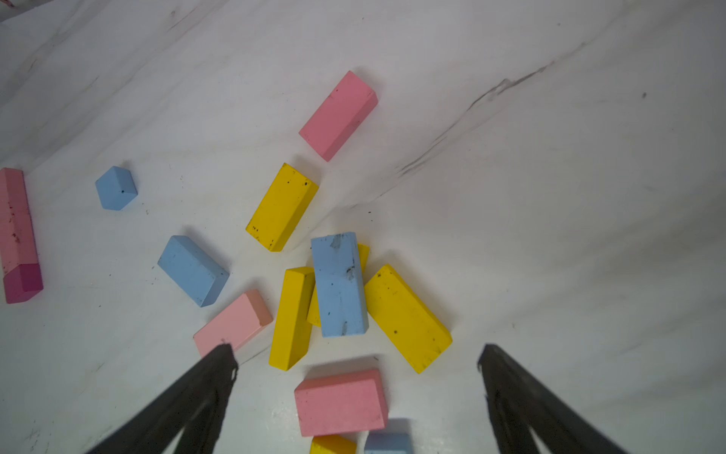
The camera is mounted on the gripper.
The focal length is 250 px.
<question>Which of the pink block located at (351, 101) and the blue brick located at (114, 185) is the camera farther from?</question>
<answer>The farther one is the blue brick.</answer>
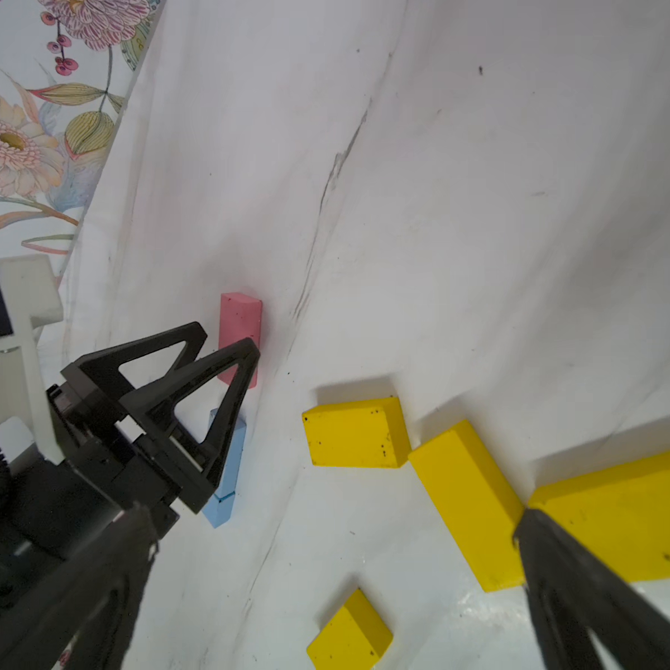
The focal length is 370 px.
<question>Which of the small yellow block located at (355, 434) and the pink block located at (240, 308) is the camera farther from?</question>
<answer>The farther one is the pink block.</answer>
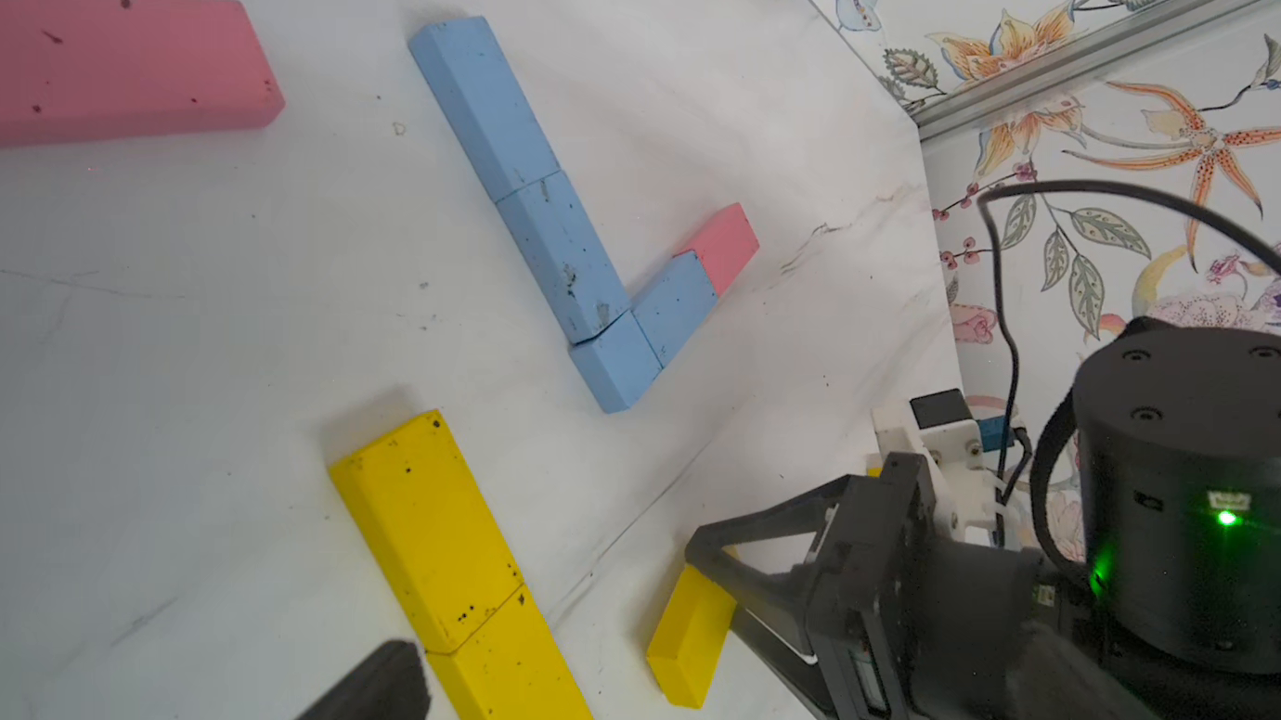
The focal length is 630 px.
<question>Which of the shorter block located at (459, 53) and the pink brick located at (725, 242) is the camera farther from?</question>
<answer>The farther one is the pink brick.</answer>
